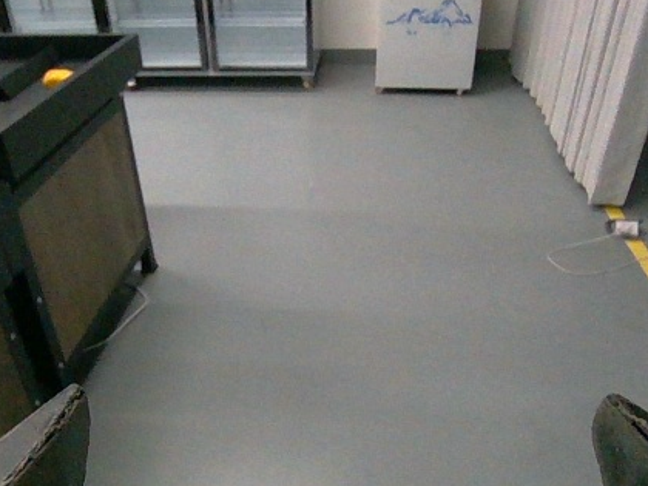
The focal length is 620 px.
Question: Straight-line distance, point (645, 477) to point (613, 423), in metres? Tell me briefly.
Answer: Close to 0.010 m.

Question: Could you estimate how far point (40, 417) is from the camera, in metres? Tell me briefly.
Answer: The depth is 0.085 m.

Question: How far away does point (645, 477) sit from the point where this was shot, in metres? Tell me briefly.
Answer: Roughly 0.087 m.

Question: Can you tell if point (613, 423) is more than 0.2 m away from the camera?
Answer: No.

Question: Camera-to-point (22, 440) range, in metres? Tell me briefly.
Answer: Estimated at 0.080 m.

